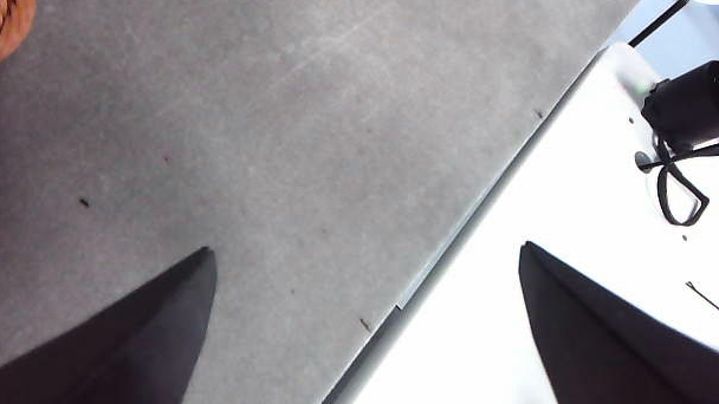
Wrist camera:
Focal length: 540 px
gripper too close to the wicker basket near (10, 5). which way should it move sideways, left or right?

right

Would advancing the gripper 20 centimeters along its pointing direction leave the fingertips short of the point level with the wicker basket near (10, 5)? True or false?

false

